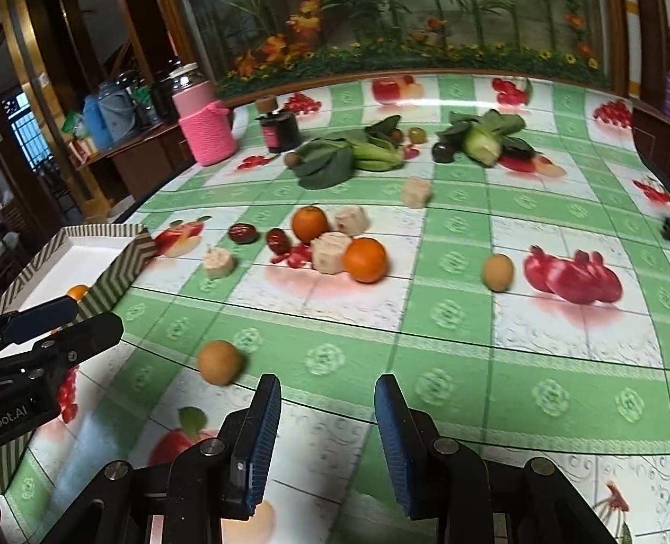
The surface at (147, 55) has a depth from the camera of 44.6 in.
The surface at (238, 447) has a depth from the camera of 2.9 in.
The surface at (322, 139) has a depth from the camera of 15.5 in.
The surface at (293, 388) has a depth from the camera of 7.0 in.
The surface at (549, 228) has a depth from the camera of 9.5 in.
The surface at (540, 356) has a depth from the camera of 6.3 in.
